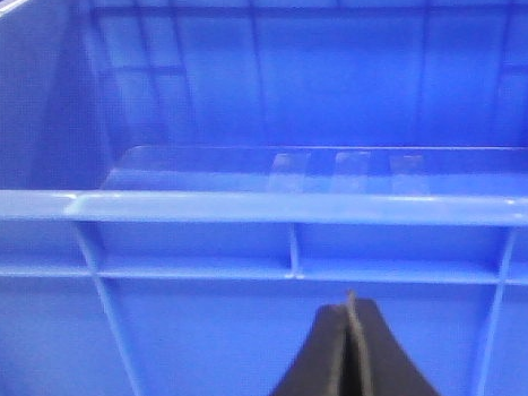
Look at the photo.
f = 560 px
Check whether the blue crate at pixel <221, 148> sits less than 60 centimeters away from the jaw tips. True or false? True.
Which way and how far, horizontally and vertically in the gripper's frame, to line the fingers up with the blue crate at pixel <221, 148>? 11.4 centimeters left, 7.4 centimeters down.
